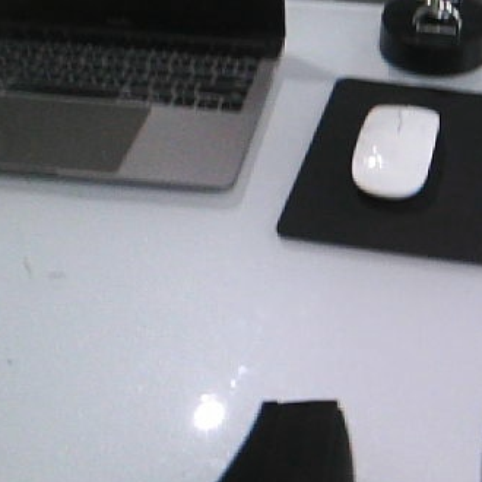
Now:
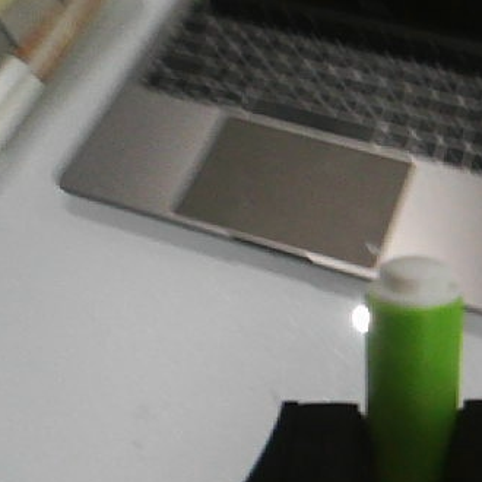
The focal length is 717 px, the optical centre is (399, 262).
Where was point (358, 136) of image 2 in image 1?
[103, 97]
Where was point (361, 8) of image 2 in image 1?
[107, 21]
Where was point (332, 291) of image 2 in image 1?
[77, 196]
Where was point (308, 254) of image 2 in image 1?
[56, 169]
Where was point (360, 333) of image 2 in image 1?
[100, 219]
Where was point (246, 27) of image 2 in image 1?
[7, 42]
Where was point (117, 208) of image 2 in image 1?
out of view
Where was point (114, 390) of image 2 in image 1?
out of view
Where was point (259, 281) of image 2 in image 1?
[13, 197]
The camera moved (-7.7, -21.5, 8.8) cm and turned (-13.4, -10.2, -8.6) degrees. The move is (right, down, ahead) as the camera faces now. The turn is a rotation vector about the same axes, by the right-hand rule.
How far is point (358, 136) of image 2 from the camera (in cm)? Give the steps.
In image 1: (103, 97)
Lens distortion: small
Corrected for the turn = (103, 97) rotated by (13.4, 10.2, 8.6) degrees = (265, -114)
Parallax in y = -114 - 136 = -250 px
Pixels from centre = -114 - 262 = -376 px
Depth = (focal length · move down - pixels from centre · move ahead) / parallax = (717 · (-21.5) - (-376) · 8.8) / (-250) = (-15415.5 - (-3308.8)) / (-250) = -12106.7 / (-250) = 48.4 cm
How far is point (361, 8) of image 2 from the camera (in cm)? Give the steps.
In image 1: (107, 21)
Lens distortion: small
Corrected for the turn = (107, 21) rotated by (13.4, 10.2, 8.6) degrees = (276, -202)
Parallax in y = -202 - 8 = -210 px
Pixels from centre = -202 - 262 = -464 px
Depth = (focal length · move down - pixels from centre · move ahead) / parallax = (717 · (-21.5) - (-464) · 8.8) / (-210) = (-15415.5 - (-4083.2)) / (-210) = -11332.3 / (-210) = 54.0 cm
